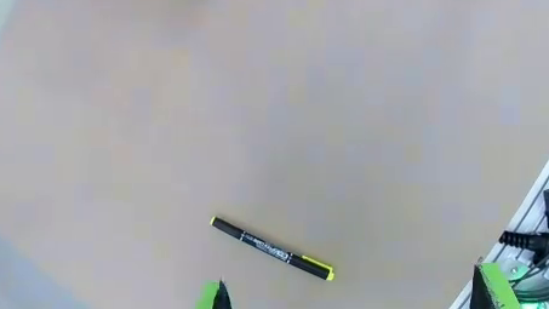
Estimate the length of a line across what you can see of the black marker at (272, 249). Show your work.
True size ≈ 13.2 cm
Opposite edges: (211, 223), (333, 275)
Apparent size = √((333 − 211)² + (275 − 223)²) = 133 px
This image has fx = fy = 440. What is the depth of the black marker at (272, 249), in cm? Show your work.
Depth = focal length × true size ÷ apparent size = 440 × 13.2 ÷ 133 = 43.7 cm
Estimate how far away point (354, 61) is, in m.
0.41
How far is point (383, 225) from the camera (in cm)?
42.7
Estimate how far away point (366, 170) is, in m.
0.42
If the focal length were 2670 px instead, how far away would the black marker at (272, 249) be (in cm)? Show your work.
Depth = focal length × true size ÷ apparent size = 2670 × 13.2 ÷ 133 = 265.0 cm
